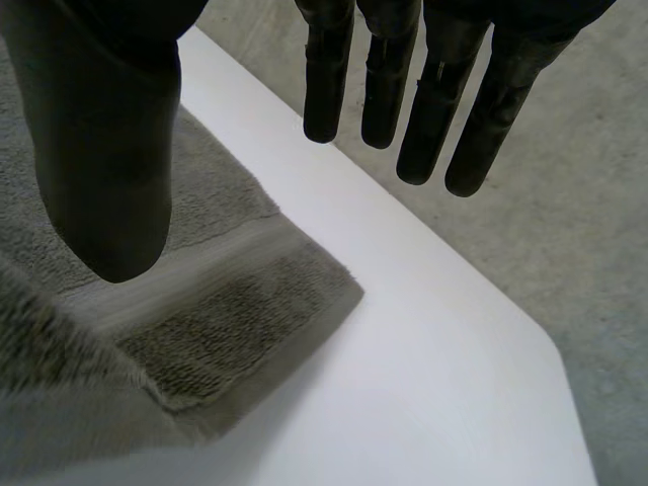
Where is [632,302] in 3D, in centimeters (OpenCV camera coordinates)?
(41.9, 8.4, 53.1)

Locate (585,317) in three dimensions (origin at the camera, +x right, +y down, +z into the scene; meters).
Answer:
(0.376, 0.110, 0.560)

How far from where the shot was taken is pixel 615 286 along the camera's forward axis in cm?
53.3

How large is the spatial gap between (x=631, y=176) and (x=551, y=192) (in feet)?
0.288

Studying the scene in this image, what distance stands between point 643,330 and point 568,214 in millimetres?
191

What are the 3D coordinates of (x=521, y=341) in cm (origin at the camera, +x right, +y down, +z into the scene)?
(25.7, 13.0, 50.6)

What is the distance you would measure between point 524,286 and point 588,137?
217 mm

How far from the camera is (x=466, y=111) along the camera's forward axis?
0.534 m

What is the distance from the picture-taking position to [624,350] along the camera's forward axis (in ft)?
1.816

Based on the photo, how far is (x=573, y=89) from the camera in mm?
482

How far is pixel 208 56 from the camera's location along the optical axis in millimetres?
594

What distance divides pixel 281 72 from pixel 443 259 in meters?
0.372

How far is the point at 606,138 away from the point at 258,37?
500 millimetres

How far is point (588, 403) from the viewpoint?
0.594 m

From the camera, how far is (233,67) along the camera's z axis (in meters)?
0.610

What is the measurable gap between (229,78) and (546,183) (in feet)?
1.527

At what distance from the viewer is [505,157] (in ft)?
1.754

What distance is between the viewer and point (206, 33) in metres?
0.638
